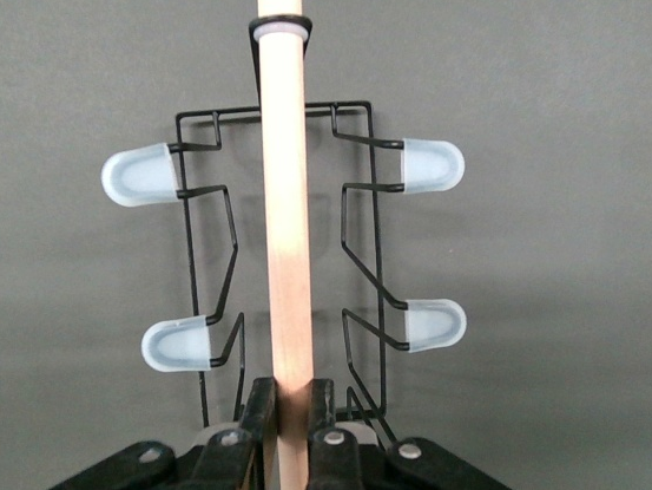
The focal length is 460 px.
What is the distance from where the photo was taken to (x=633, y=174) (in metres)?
0.36

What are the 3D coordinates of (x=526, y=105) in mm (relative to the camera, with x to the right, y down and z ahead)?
(149, -104, 342)

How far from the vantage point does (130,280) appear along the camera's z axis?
33.0cm

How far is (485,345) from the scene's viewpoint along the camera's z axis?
36.4cm

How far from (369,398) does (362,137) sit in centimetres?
19.4

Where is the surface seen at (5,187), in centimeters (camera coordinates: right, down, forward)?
(-22.2, -4.0, 31.3)

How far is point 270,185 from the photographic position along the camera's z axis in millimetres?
145

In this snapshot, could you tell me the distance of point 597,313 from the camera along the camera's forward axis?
37.0cm

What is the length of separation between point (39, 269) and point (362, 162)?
0.803 ft

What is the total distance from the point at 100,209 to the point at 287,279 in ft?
0.76

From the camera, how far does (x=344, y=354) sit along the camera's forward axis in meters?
0.35

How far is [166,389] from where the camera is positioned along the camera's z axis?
34.4 cm

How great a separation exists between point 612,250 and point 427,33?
224 millimetres

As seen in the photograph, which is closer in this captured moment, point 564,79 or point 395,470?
point 395,470

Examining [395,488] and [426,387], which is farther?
[426,387]

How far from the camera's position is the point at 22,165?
313mm

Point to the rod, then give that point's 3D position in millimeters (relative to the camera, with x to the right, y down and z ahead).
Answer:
[287, 200], at (-12, -14, 144)

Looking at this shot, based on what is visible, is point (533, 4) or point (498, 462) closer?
point (533, 4)
